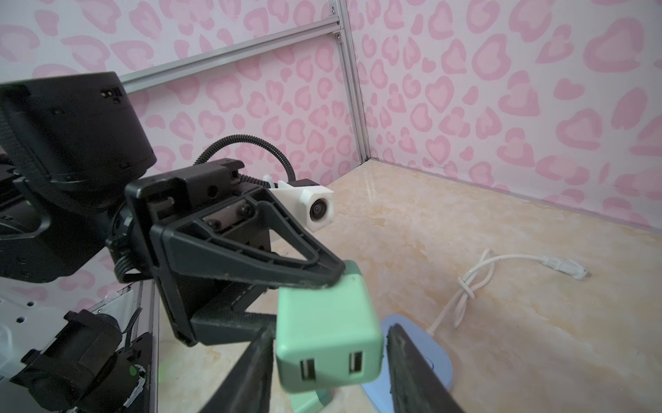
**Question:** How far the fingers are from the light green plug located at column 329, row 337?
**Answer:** Approx. 1.4 centimeters.

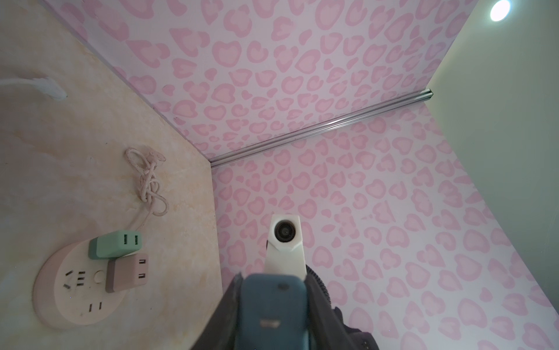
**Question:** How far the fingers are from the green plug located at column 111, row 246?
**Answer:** Approx. 26.8 centimeters.

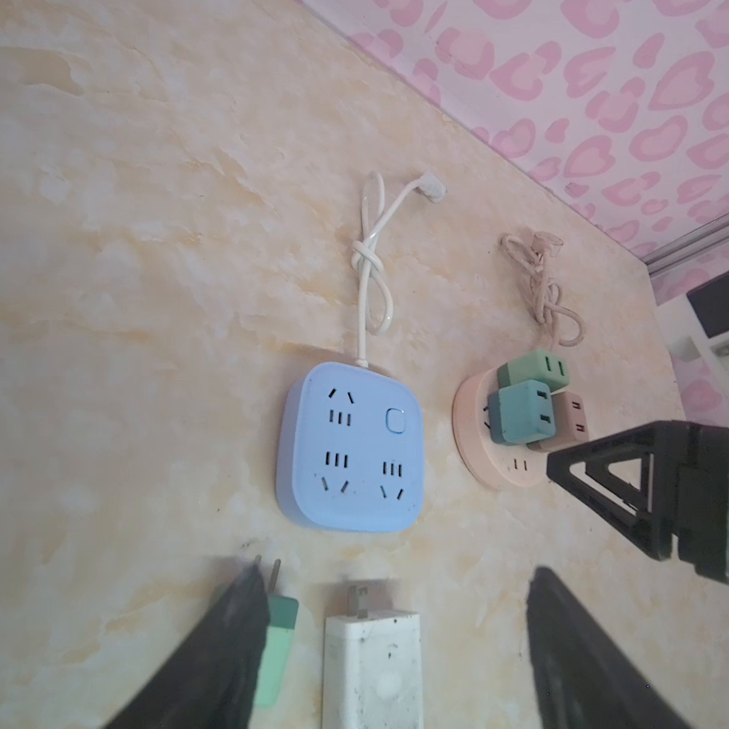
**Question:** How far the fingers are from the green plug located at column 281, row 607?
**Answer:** Approx. 15.7 centimeters.

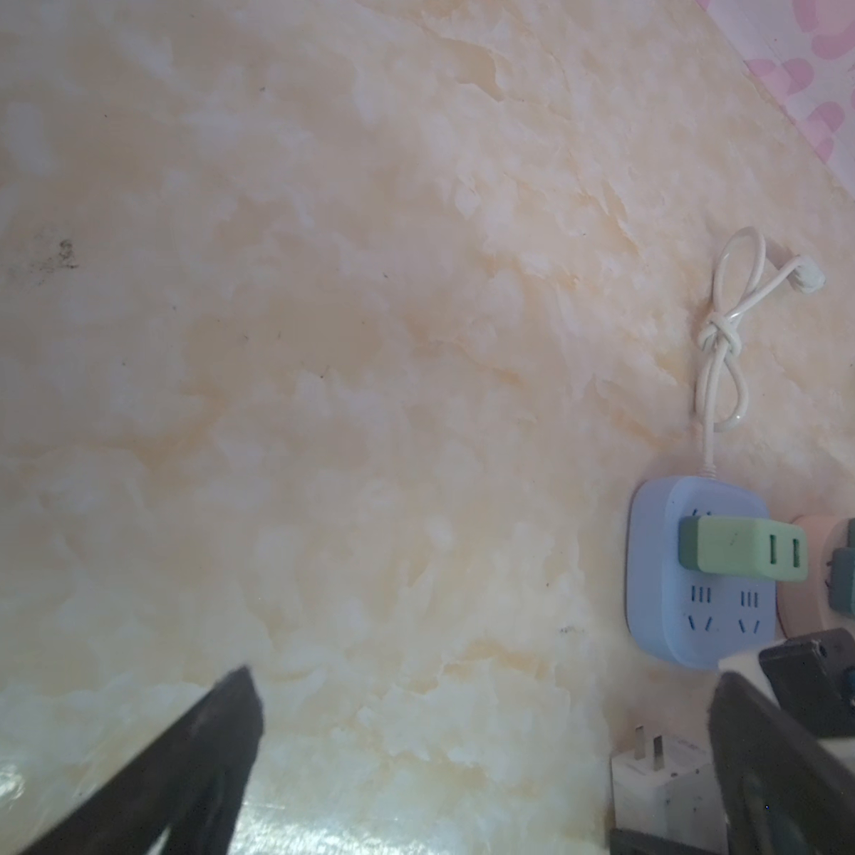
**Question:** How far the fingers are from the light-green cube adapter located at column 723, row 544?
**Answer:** Approx. 18.4 centimeters.

